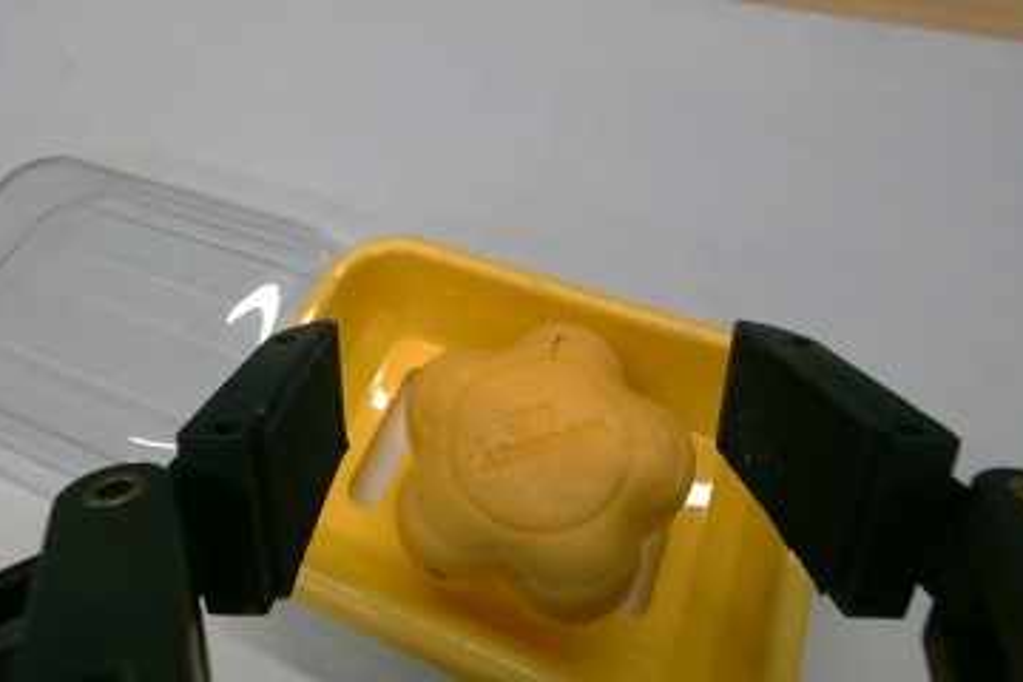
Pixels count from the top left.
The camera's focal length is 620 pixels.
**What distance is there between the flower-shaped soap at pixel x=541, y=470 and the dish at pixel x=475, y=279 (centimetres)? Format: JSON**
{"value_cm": 5.9}

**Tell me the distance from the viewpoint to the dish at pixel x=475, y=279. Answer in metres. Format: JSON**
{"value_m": 0.163}

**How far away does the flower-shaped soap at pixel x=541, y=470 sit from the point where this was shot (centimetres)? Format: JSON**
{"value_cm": 12.2}

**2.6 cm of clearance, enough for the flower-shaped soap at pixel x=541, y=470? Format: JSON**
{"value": false}

